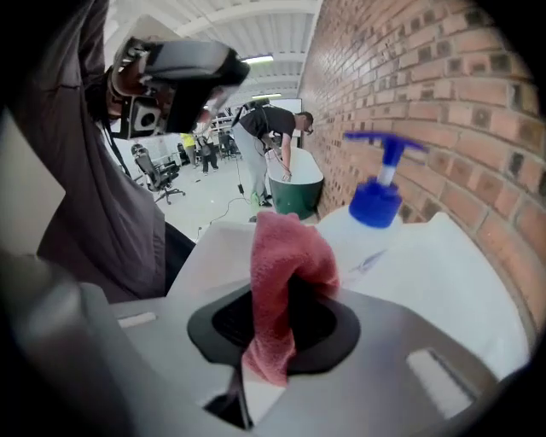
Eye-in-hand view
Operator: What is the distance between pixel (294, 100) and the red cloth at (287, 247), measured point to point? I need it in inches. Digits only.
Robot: 136.2
